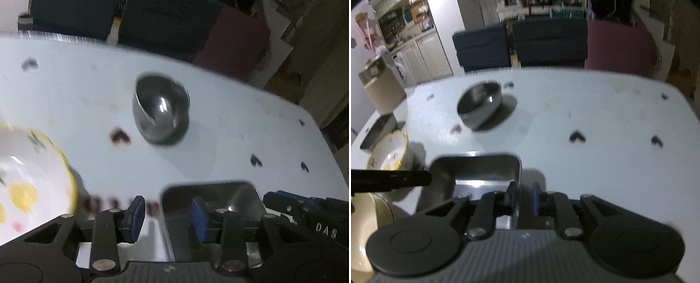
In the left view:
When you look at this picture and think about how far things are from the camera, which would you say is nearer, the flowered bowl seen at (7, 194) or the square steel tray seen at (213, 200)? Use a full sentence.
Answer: Weighing the flowered bowl seen at (7, 194) against the square steel tray seen at (213, 200) for camera distance, the nearer is the flowered bowl.
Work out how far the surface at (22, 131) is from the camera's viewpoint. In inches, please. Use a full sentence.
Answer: From the viewpoint of this photo, the surface at (22, 131) is 8.0 in away.
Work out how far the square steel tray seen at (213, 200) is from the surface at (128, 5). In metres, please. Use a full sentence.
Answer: The distance of the square steel tray seen at (213, 200) from the surface at (128, 5) is about 0.790 m.
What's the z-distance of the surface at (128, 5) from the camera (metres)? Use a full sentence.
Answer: The surface at (128, 5) has a depth from the camera of 0.722 m.
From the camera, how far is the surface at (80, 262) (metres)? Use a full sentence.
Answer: The z-distance from the camera to the surface at (80, 262) is 0.177 m.
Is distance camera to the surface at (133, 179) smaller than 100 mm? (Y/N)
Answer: N
